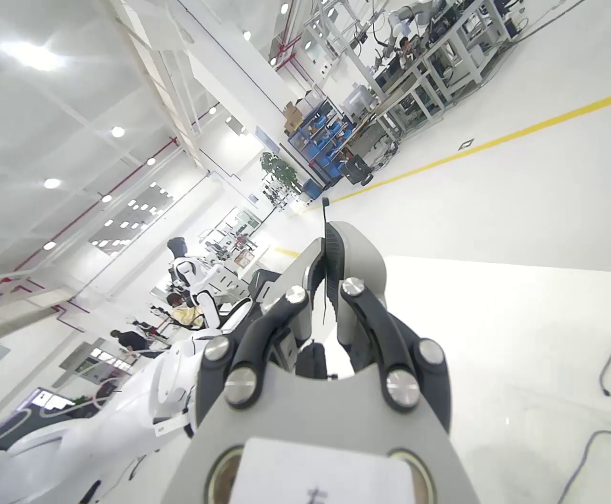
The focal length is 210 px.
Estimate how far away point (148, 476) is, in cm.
219.3
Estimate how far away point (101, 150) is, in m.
4.476
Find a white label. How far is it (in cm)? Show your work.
Location: (277, 471)
Edge pixels: (238, 471), (410, 471)
Apparent size = 410 - 238 = 172 px
True size ≈ 3.6 cm
Depth = focal length · true size / apparent size = 210 · 3.6 / 172 = 4.4 cm
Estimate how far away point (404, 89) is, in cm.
327.1
